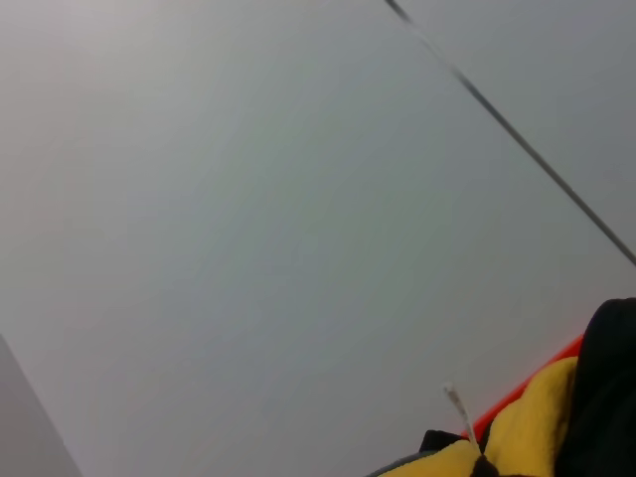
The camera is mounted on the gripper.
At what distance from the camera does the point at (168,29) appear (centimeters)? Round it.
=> 51
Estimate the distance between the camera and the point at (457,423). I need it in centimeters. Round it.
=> 42
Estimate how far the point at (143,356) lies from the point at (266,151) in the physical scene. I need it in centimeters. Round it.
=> 19
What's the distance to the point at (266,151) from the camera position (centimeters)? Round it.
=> 48
